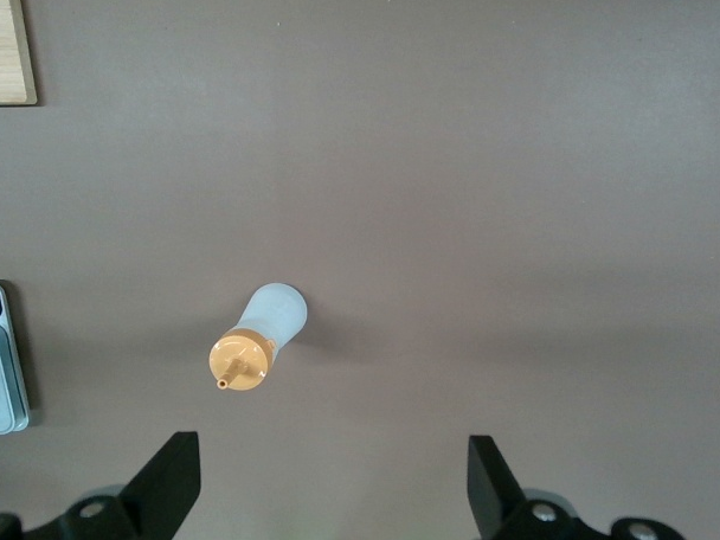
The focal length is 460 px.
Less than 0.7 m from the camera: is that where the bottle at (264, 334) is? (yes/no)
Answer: Yes.
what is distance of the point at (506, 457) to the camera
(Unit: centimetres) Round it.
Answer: It's roughly 58 cm from the lens.
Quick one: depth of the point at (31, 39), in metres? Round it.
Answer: 0.51 m from the camera.
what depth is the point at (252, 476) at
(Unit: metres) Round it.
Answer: Maybe 0.62 m.
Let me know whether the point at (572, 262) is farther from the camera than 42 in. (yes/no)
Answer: No.
